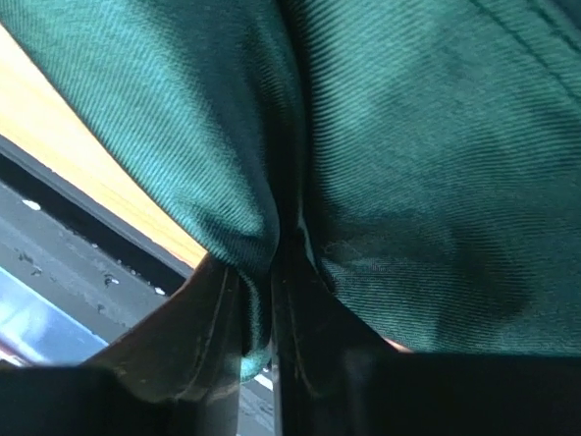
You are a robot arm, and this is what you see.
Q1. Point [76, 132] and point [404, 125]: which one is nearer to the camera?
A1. Point [404, 125].

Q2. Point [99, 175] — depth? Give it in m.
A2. Around 0.185m.

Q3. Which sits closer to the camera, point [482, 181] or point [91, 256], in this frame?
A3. Point [482, 181].

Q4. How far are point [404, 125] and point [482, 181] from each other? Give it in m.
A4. Around 0.013m.

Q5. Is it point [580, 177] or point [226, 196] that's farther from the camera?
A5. Point [226, 196].

